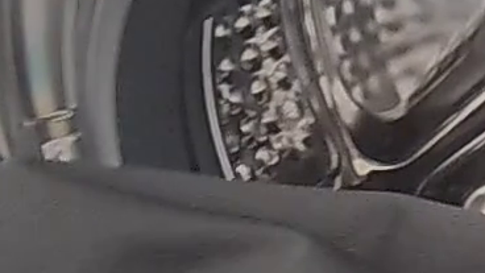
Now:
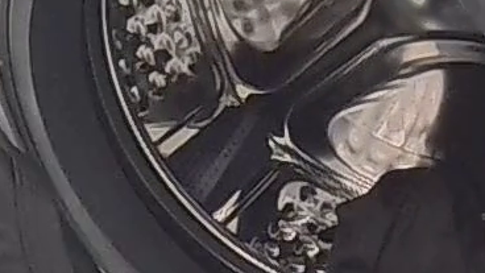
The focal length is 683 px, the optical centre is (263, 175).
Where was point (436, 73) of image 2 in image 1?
out of view
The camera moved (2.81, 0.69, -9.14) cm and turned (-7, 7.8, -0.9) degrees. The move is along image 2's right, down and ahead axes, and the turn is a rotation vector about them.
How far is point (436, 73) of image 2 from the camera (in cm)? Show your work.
Match in image 1: out of view, so can't triangulate
Depth ≈ 56.8 cm
